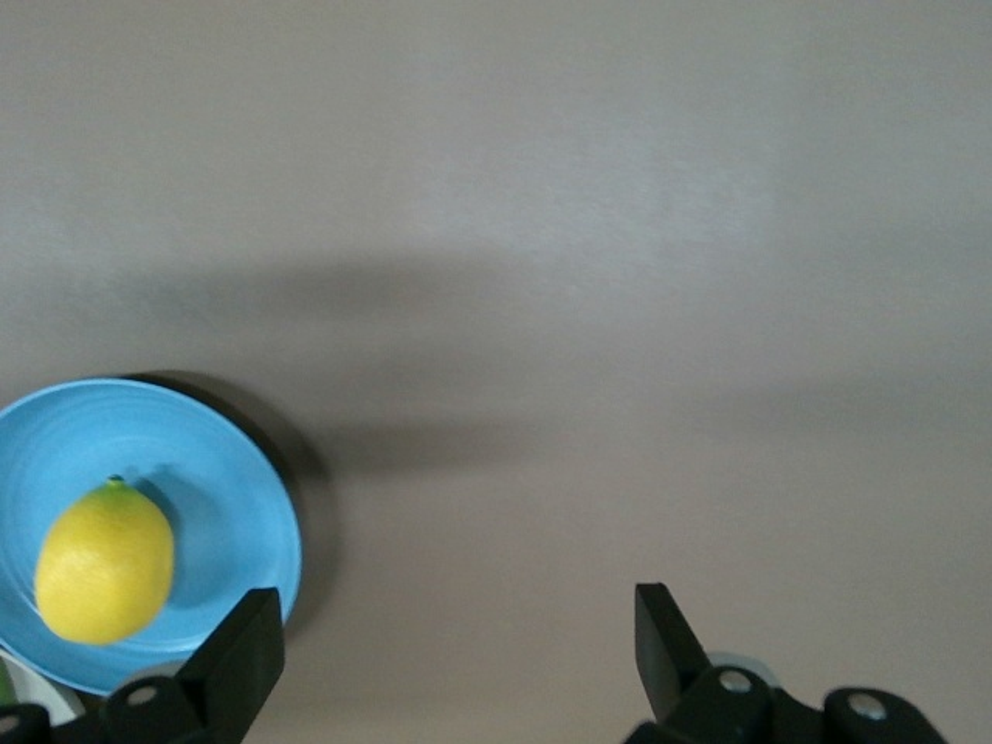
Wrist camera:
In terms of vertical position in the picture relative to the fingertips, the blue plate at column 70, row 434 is further up.
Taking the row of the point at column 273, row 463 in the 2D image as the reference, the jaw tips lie below it.
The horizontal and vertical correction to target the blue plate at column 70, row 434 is 0.237 m left and 0.003 m up.
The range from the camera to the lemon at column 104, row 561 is 0.308 m.
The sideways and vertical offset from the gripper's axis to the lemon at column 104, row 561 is 0.193 m left and 0.054 m down.
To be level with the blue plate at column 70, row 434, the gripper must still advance 0.186 m.
